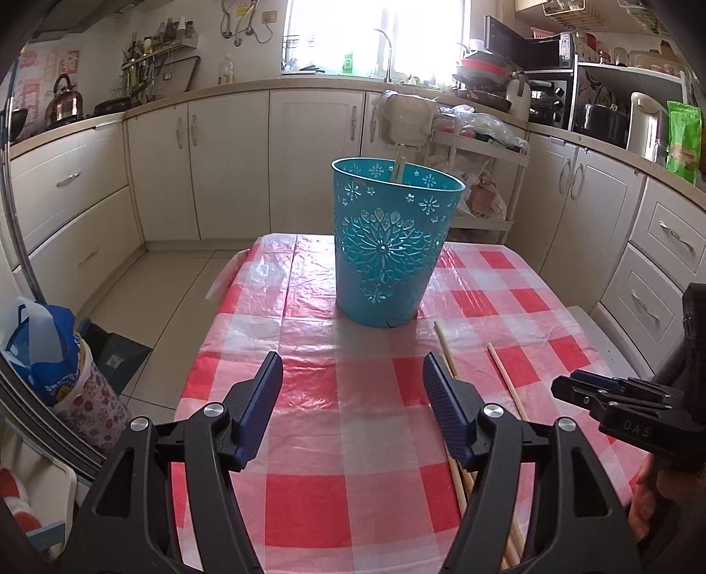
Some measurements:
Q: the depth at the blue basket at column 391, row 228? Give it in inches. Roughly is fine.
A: The blue basket at column 391, row 228 sits about 9 inches away.
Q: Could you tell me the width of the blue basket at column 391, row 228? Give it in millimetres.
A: 104 millimetres wide.
